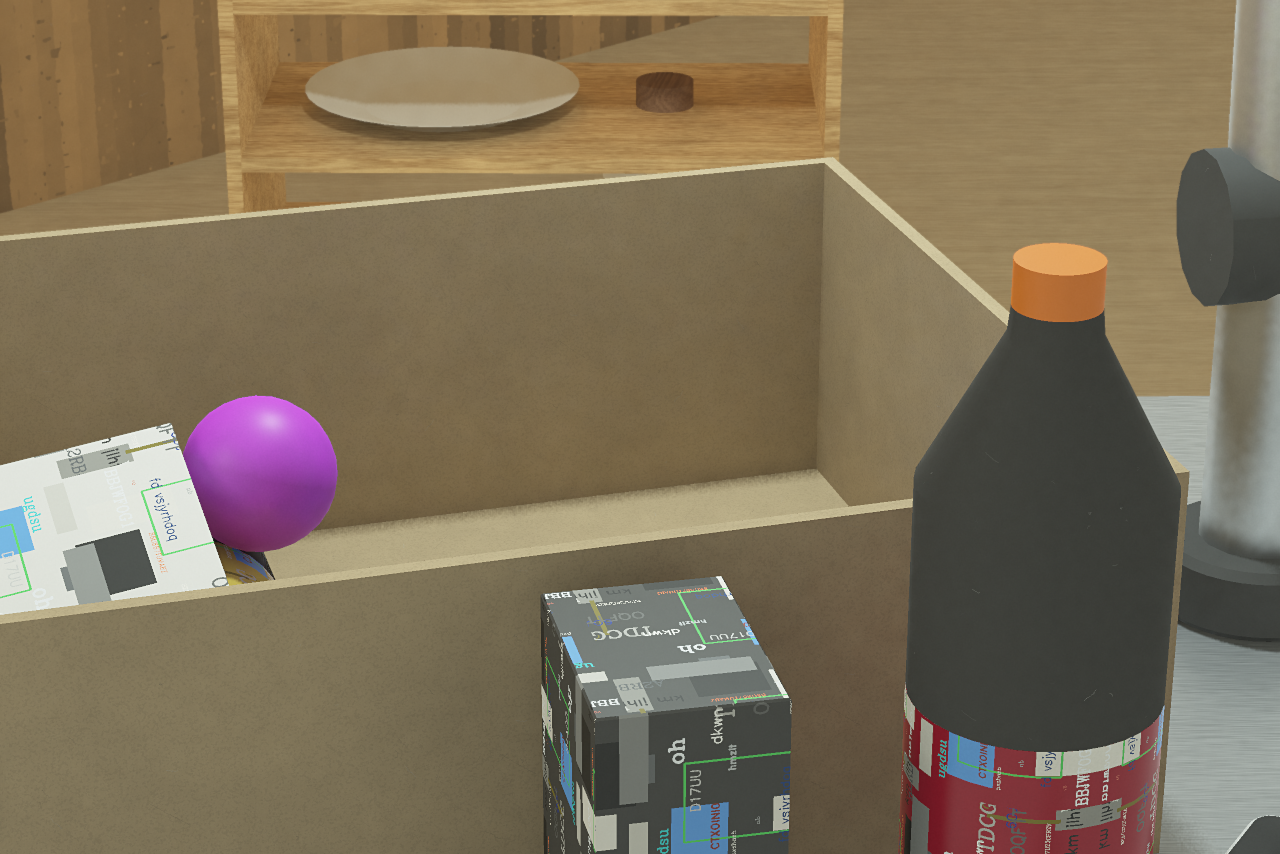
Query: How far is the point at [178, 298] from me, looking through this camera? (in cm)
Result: approximately 143cm
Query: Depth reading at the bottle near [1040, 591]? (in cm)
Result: approximately 97cm
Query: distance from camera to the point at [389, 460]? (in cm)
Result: approximately 150cm
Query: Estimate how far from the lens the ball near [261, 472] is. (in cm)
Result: approximately 126cm
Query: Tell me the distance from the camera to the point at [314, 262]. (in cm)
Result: approximately 145cm
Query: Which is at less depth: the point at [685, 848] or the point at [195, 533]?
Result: the point at [685, 848]
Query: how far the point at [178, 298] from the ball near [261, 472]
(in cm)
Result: approximately 20cm
